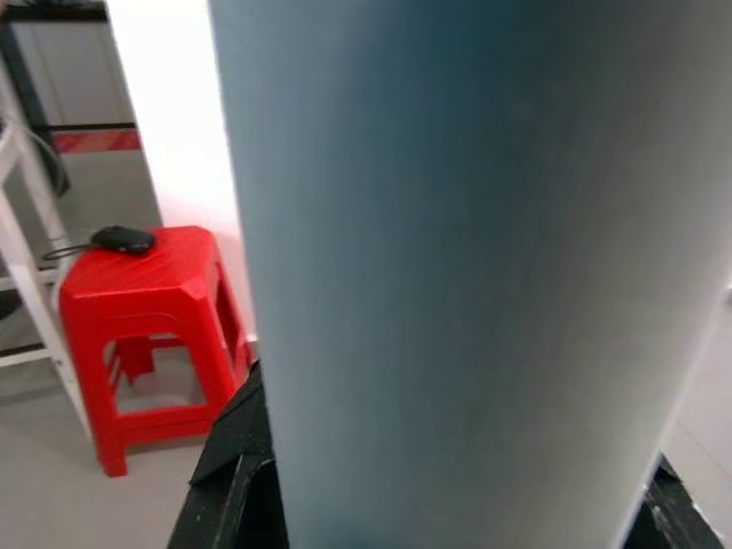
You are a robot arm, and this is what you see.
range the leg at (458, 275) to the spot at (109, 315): 88.9 centimeters.
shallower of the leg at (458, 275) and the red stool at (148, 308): The leg.
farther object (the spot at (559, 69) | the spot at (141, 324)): The spot at (141, 324).
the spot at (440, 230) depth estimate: 4.4 centimeters.
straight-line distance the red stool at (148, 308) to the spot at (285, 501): 82.9 centimeters.
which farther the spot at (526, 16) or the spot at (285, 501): The spot at (285, 501).
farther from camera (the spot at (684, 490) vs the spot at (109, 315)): The spot at (109, 315).
